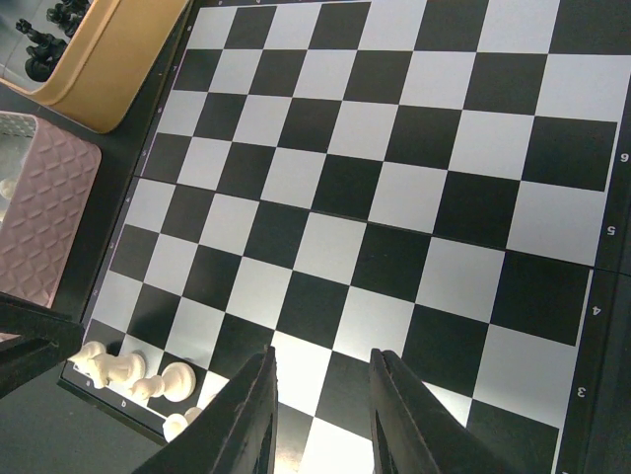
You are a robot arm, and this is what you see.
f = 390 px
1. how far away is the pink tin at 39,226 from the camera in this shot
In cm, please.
27.2 centimeters.
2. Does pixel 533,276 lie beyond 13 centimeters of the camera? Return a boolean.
True
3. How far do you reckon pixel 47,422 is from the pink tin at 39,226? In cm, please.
13.4 centimeters.
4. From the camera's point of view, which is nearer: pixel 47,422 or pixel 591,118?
Pixel 591,118.
